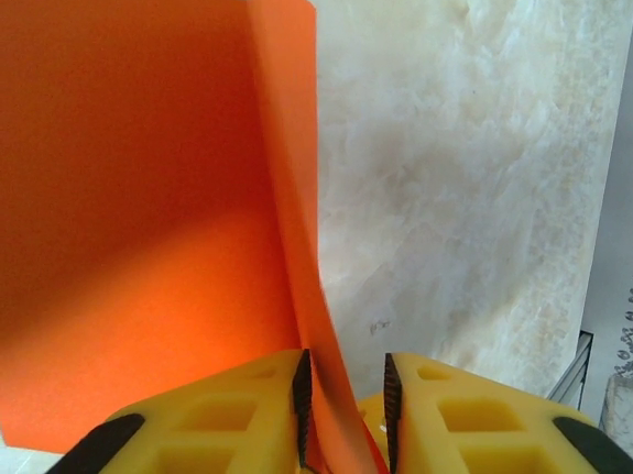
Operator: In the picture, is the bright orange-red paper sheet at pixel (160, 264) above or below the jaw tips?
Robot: above
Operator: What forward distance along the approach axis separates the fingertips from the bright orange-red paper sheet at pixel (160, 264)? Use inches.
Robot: 1.1 in
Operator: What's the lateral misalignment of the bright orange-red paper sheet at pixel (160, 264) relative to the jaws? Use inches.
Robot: left 2.0 in
